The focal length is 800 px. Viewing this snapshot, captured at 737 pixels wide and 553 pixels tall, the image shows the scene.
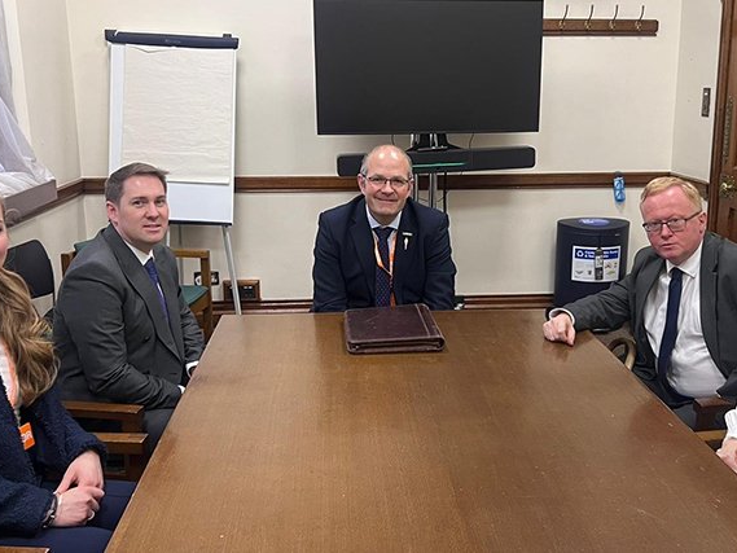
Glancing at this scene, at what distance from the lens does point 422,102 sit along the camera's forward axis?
4069 mm

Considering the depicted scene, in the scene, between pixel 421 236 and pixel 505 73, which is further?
pixel 505 73

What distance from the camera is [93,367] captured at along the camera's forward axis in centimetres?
217

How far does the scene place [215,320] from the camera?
4.61 m

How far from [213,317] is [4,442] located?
9.61 feet

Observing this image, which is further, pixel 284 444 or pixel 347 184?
pixel 347 184

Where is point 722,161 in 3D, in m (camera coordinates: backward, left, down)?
(-3.91, -1.76, -0.58)

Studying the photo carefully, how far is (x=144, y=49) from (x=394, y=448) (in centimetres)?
323

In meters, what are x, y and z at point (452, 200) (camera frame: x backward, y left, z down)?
(-4.58, -0.48, -0.44)

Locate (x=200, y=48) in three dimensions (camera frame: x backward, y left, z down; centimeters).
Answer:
(-415, 85, -116)

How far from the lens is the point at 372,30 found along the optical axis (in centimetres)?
397

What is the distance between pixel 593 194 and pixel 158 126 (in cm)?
243

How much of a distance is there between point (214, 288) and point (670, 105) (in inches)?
110

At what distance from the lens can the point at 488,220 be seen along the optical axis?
4606 mm

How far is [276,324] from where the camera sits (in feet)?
7.81

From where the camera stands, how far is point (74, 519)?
1.64 meters

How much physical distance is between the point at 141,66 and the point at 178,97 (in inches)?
9.2

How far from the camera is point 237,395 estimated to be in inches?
70.8

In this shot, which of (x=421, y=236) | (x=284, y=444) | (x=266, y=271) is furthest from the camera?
(x=266, y=271)

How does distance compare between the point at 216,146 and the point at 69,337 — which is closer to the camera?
the point at 69,337

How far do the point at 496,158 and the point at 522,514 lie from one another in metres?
3.08

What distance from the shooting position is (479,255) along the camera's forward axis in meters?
4.66

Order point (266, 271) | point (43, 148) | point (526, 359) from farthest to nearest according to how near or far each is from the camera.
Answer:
point (266, 271) → point (43, 148) → point (526, 359)
